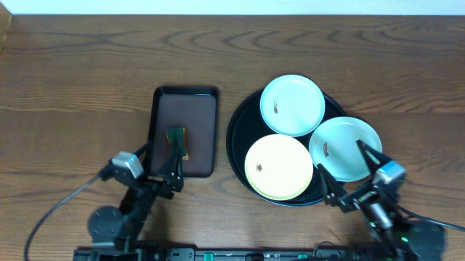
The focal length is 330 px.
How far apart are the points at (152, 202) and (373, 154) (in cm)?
42.6
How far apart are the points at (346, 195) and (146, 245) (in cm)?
42.0
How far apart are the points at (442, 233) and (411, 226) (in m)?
0.04
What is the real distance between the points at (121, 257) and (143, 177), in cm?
14.3
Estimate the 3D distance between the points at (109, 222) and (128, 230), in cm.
4.5
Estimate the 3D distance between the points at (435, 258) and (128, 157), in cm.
55.0
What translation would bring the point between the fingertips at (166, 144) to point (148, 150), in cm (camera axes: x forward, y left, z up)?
1.6, 4.0, -1.3
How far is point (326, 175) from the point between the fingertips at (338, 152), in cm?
6.2
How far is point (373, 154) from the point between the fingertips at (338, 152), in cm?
6.3
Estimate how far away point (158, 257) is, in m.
0.70
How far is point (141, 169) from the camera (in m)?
0.69
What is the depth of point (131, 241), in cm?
59.3
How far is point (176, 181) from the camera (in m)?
0.64
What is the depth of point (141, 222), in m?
0.61
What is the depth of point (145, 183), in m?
0.61
